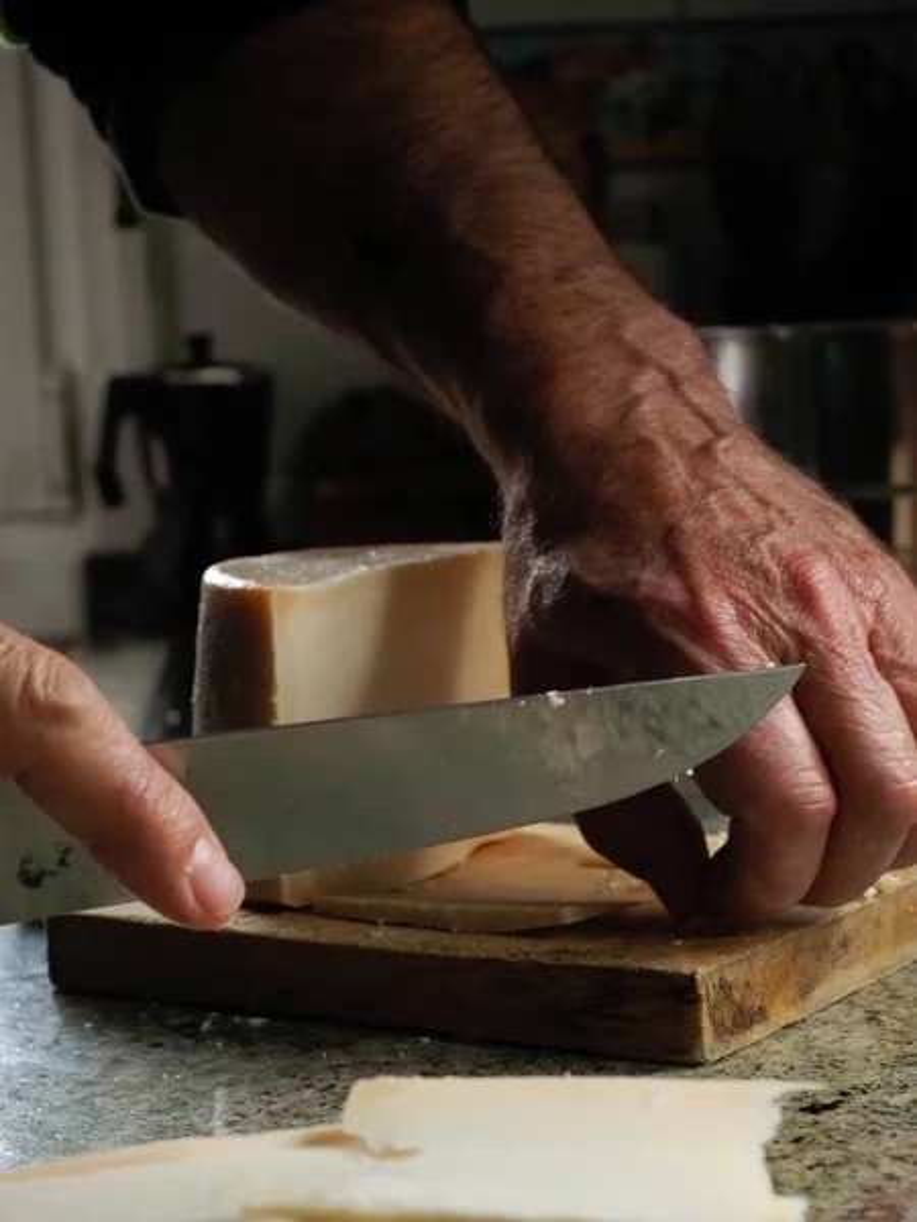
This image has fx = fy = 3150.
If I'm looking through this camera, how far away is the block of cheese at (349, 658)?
101.1 cm
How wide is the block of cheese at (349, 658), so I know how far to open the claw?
12.2 cm
